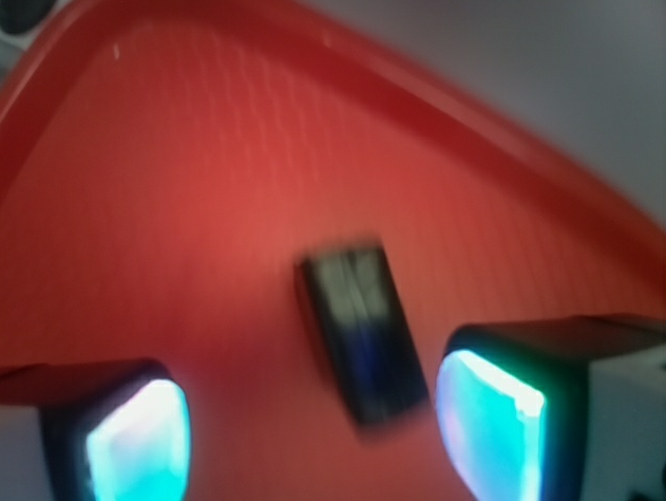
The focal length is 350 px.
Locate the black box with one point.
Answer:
[362,328]

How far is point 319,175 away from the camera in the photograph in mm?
135

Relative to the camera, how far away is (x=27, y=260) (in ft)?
0.392

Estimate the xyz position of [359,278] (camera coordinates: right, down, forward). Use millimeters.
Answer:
(9, 9, 116)

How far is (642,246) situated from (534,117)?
0.075 metres

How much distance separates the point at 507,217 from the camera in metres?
0.142

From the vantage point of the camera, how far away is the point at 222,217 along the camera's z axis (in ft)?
0.425

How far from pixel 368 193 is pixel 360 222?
1.2 cm

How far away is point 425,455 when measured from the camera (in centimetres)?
12.7

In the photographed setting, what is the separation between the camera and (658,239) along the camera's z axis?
14.9 cm

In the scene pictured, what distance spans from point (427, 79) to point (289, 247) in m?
0.090

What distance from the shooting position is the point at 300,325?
129mm

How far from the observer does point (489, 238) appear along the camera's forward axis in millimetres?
140

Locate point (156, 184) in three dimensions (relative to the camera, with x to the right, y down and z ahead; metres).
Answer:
(-0.067, -0.025, 0.128)

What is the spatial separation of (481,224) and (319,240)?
6.5cm
